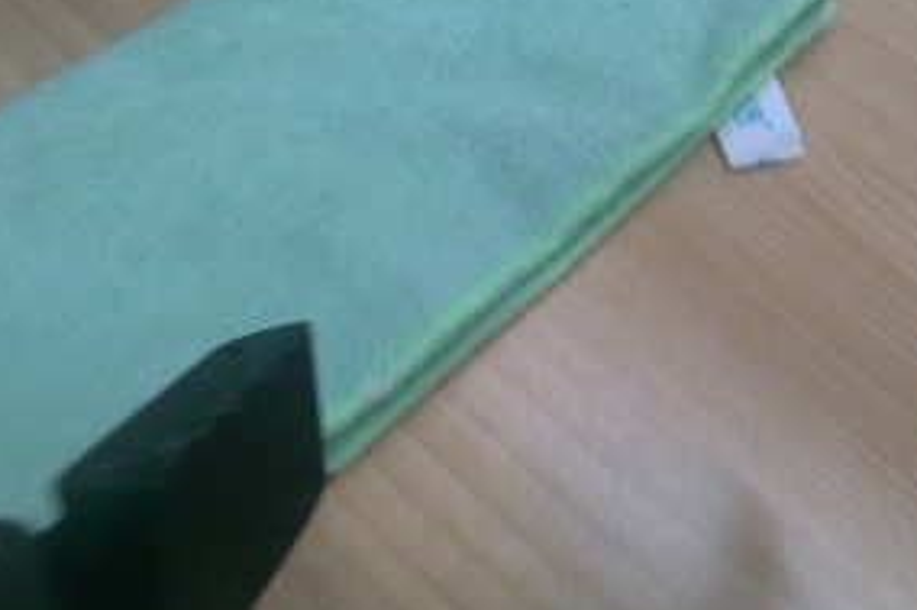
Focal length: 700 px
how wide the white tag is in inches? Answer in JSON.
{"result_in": 0.8}

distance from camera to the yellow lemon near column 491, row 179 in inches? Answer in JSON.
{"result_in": null}

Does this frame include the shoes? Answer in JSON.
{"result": false}

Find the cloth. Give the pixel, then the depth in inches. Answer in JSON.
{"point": [282, 169], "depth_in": 6.7}

